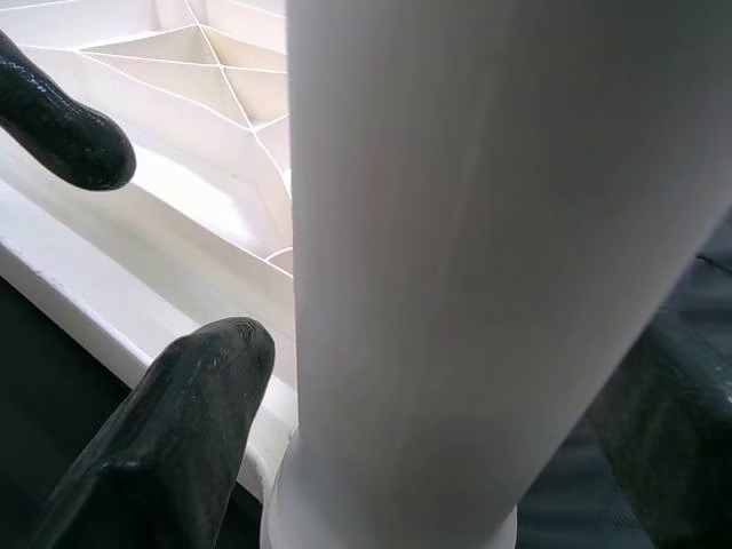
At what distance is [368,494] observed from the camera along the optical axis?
81 millimetres

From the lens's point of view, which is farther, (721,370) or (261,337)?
(261,337)

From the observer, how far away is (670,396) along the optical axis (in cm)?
6.6

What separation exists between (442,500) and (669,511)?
0.108 feet

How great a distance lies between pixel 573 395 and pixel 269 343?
0.184ft

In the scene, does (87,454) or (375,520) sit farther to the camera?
(375,520)

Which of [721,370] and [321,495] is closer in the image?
[721,370]

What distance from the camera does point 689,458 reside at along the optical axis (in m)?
0.06

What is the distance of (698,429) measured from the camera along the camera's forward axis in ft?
0.20

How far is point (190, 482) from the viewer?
0.06 metres

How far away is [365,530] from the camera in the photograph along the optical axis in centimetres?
8.7

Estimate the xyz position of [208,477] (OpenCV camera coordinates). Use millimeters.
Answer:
(-23, 32, 68)

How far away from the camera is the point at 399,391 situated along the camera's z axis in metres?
0.07

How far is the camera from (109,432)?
5.9 centimetres

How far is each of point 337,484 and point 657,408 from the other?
5.5 cm

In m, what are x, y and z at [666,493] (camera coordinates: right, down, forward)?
(0.045, 0.034, 0.067)

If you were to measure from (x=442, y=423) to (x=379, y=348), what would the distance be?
1.4 centimetres

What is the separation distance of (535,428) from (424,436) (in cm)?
1.7

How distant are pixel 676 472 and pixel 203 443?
67 mm

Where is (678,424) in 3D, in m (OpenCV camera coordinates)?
(0.045, 0.023, 0.066)

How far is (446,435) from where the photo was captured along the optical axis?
6.6 cm
